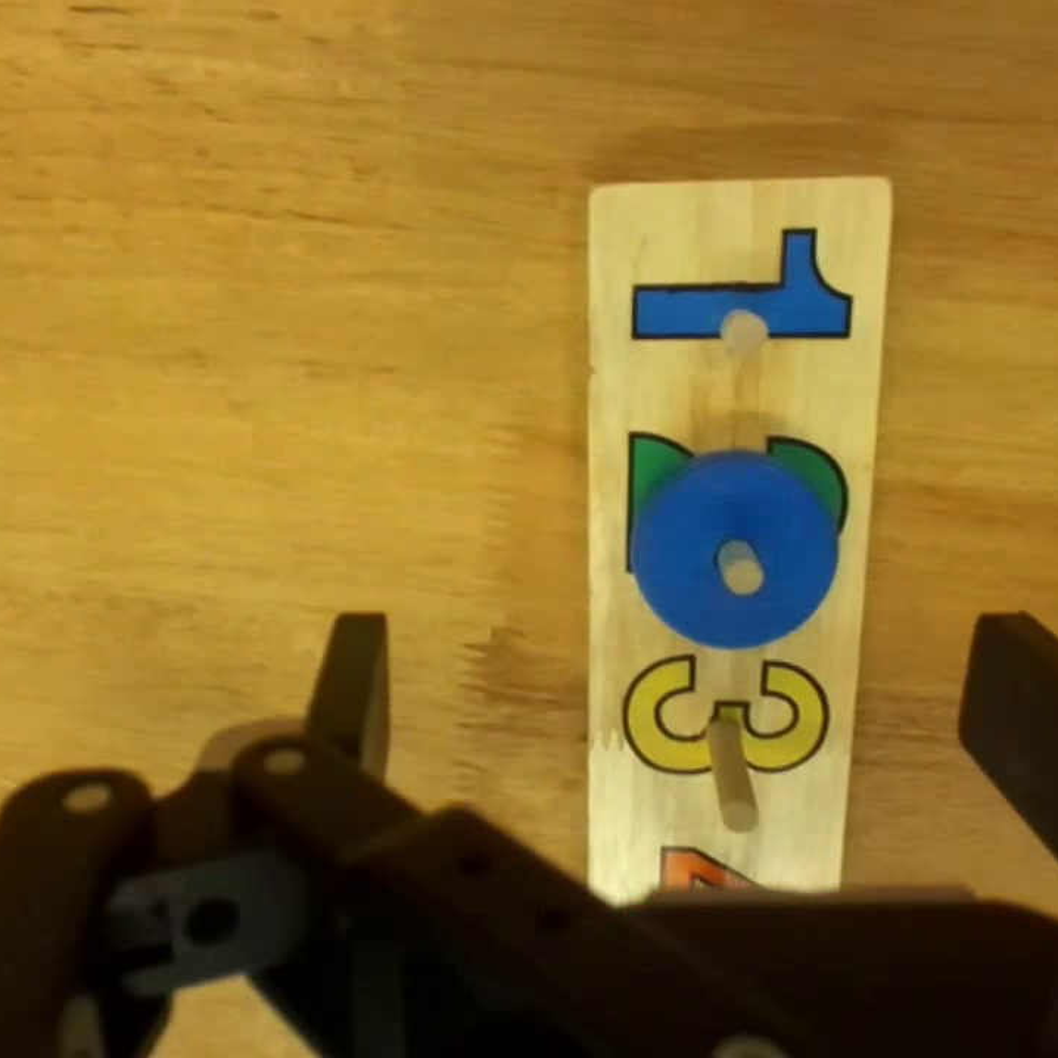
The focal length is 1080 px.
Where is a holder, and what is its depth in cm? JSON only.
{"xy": [680, 388], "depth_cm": 20.8}
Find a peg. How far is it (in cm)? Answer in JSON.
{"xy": [738, 568], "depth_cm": 19.9}
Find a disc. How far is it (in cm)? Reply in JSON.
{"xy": [680, 541], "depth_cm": 20.2}
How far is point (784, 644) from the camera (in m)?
0.220
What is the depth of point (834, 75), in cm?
19.5
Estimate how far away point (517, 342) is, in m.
0.213
